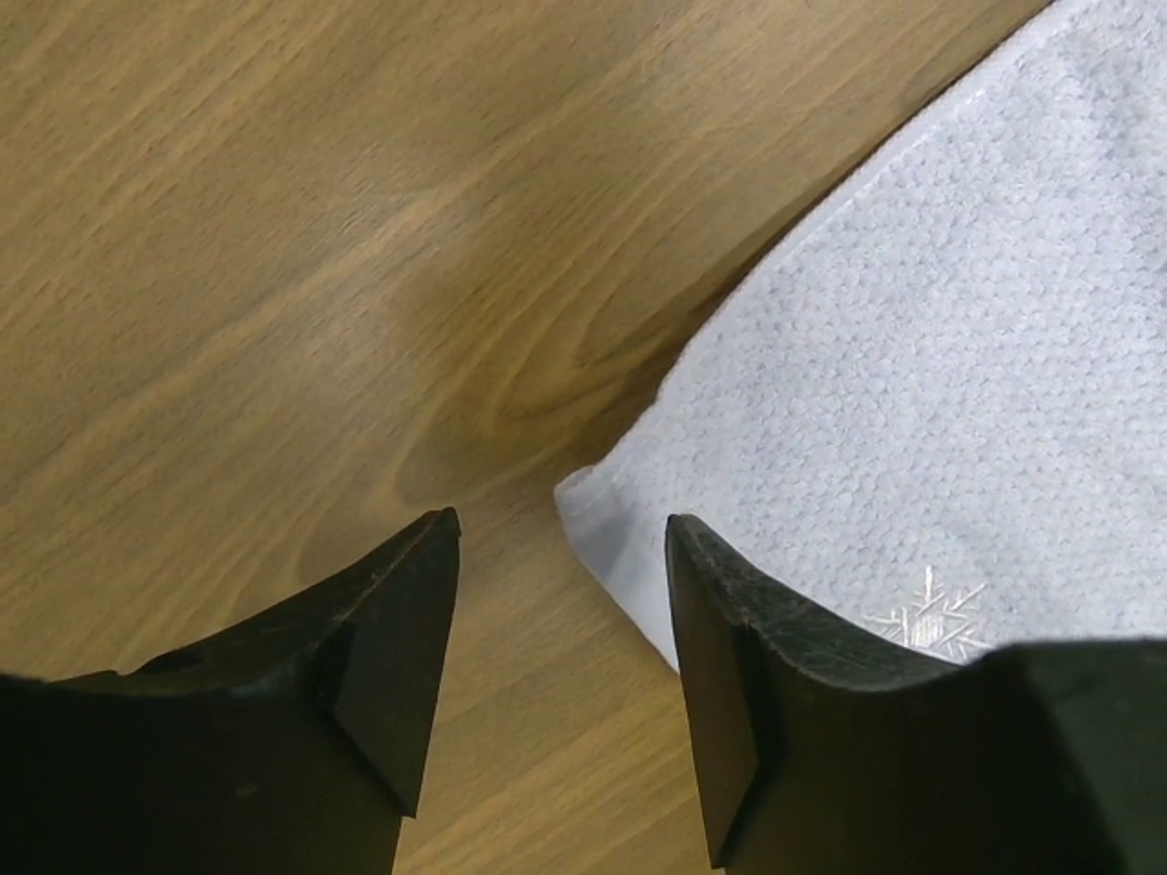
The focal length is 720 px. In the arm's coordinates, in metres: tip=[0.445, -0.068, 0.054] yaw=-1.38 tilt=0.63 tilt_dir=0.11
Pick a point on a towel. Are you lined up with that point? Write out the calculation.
Towel: pixel (918, 414)
Spot straight below the gripper: (557, 474)
Gap right in the picture ≈ 0.096 m
Gap up in the picture ≈ 0.014 m
Picture right, in the arm's axes = (cos(yaw), sin(yaw)) = (cos(-1.38), sin(-1.38)) = (0.190, -0.982)
Picture up, in the arm's axes = (-sin(yaw), cos(yaw)) = (0.982, 0.190)
Move = gap right × picture right + gap up × picture up = 0.096 × (0.190, -0.982) + 0.014 × (0.982, 0.190) = (0.032, -0.092) m
New position = tip + move = (0.445, -0.068) + (0.032, -0.092) = (0.477, -0.160) m
Length of the move = √(0.032² + (-0.092)²) = 0.097 m
Lined up (within 0.02 m)? 0.097 ≥ 0.02, so no
